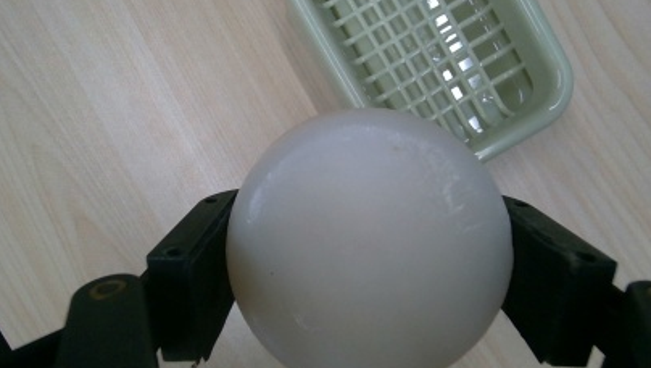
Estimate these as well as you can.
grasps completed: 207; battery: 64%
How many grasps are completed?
207 grasps

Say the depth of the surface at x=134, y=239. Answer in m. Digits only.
0.181

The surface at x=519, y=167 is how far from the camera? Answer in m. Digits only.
0.174

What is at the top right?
It is a plastic basket with a grid of openings.

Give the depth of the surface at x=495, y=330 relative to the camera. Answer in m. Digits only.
0.178

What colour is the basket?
The basket is pale green.

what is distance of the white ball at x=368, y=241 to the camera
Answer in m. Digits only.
0.069

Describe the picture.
A black gripper holds a round, whitish object above a light wood-grain surface, with a pale green plastic basket nearby.

